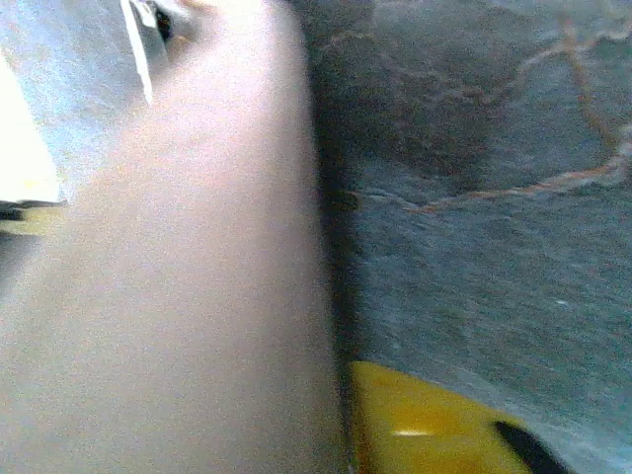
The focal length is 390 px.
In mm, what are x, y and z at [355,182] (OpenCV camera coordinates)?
(9, -12, 93)

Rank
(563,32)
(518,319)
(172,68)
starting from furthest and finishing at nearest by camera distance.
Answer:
(172,68)
(518,319)
(563,32)

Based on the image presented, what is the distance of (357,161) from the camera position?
8.9cm

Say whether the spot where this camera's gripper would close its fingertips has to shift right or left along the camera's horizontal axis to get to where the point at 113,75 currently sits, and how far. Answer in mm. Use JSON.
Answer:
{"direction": "left", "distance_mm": 94}

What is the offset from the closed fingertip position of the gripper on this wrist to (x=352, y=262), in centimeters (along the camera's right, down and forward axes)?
(0.9, -2.7, 1.4)

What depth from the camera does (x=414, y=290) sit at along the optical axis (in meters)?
0.095

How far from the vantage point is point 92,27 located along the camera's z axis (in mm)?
166

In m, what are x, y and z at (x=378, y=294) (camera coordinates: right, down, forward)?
(0.016, 0.017, 0.106)

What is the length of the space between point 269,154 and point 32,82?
0.319 m

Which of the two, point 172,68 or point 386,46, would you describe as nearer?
point 386,46

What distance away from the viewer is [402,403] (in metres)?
0.071

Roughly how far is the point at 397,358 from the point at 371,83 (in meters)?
0.076

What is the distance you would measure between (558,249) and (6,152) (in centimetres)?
56.5

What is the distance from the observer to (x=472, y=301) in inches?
3.28

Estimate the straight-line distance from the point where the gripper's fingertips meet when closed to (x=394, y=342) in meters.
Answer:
0.027

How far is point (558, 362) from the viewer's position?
0.245ft

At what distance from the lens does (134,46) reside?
145 mm

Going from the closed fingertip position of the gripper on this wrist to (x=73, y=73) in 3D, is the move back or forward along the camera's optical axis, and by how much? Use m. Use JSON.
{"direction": "forward", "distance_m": 0.122}

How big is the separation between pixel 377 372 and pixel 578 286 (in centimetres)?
4.2

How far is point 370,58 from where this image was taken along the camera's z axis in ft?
0.245

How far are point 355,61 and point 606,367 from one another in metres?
0.074

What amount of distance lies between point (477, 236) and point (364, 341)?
0.059 meters

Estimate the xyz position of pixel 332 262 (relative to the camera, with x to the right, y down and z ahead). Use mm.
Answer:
(4, 8, 114)

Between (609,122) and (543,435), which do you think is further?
(543,435)

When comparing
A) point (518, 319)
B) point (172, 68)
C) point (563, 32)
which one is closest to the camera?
point (563, 32)

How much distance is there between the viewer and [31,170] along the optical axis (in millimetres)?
473
